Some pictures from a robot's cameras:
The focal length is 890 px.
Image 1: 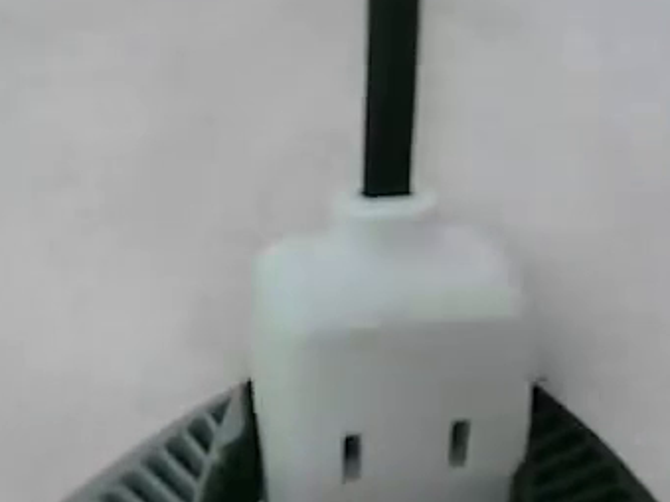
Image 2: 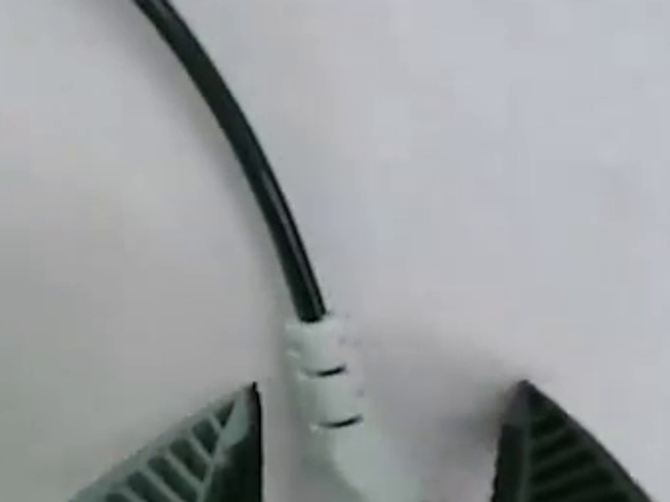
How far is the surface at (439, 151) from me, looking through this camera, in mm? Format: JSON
{"value_mm": 112}
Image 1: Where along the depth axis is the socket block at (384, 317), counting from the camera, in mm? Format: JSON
{"value_mm": 101}
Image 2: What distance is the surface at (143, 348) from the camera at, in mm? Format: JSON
{"value_mm": 116}
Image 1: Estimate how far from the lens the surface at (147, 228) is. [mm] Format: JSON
{"value_mm": 111}
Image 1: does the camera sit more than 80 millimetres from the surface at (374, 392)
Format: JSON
{"value": true}
